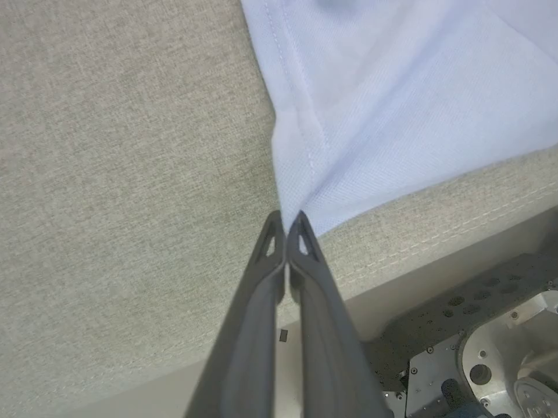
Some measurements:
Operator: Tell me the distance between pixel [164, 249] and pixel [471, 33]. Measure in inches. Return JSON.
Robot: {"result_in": 7.1}
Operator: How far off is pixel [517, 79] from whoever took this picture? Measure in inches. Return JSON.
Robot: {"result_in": 5.0}
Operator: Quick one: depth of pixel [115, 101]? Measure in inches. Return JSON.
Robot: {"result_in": 5.2}
